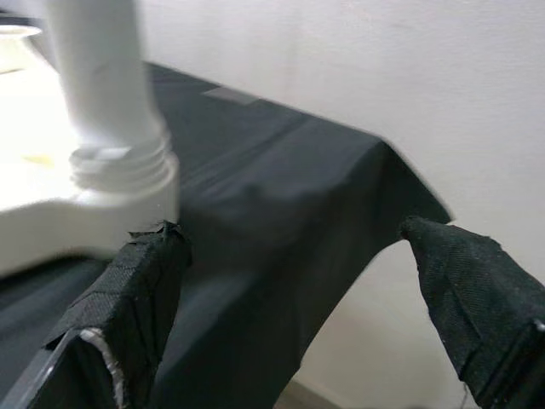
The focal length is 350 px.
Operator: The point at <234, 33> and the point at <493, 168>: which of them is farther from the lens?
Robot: the point at <234, 33>
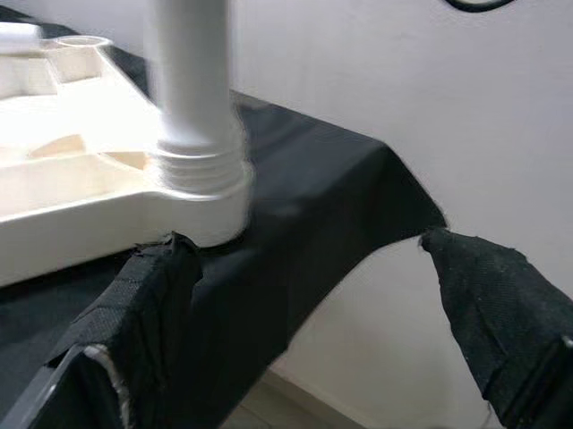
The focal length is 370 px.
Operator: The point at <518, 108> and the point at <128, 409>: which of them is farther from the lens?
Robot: the point at <518, 108>
